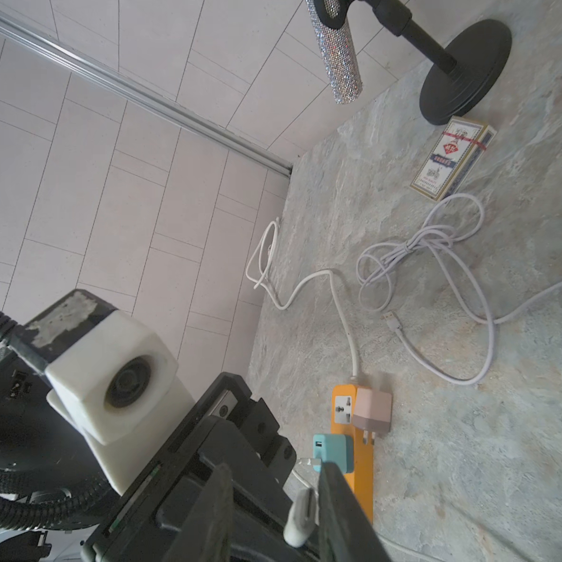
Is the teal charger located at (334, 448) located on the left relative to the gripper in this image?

no

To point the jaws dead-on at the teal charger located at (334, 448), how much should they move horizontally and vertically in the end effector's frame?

7.0cm right; 23.9cm down

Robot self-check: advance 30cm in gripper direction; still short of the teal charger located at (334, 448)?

no

